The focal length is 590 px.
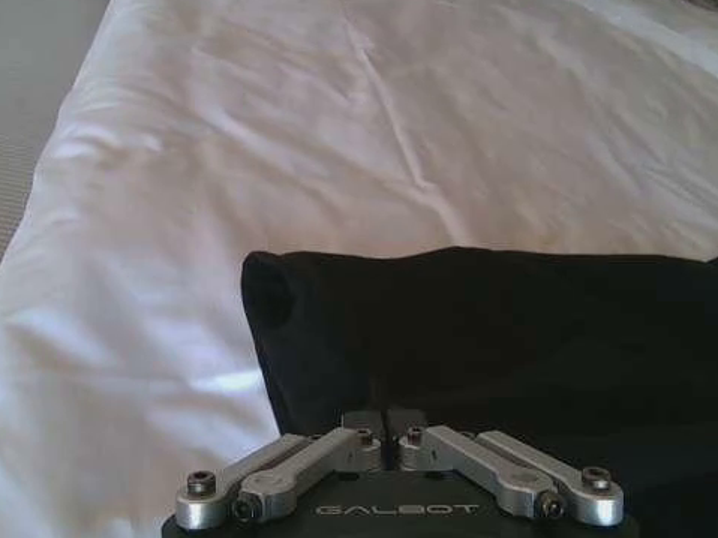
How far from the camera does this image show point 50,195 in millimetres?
423

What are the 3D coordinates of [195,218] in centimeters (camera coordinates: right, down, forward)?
(-11.3, -3.5, 41.0)

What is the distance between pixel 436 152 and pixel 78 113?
13.45 inches

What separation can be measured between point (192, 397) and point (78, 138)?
11.92 inches

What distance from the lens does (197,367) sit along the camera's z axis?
32.1 cm

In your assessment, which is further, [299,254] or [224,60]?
[224,60]

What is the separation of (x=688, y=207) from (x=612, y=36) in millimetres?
788

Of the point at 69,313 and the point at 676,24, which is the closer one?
the point at 69,313

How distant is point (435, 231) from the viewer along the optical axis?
46.3cm

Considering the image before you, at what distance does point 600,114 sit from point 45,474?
807mm

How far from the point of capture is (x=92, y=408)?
0.940 feet

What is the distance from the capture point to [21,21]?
1.073m

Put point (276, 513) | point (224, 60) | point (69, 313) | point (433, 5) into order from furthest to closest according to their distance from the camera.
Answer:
point (433, 5)
point (224, 60)
point (69, 313)
point (276, 513)

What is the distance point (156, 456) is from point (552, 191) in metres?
0.478

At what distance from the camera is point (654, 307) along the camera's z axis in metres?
0.449

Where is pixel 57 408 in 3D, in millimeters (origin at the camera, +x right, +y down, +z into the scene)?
(-146, 68, 281)

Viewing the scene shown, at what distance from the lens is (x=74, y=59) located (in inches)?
39.29

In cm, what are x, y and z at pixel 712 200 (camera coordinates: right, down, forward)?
(42.5, -8.3, 71.8)

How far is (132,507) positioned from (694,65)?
4.446 feet

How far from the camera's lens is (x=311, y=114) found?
60.6cm

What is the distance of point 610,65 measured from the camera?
103.0 centimetres

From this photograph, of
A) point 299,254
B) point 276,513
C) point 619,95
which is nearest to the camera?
point 276,513

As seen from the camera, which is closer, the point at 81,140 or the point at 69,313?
the point at 69,313
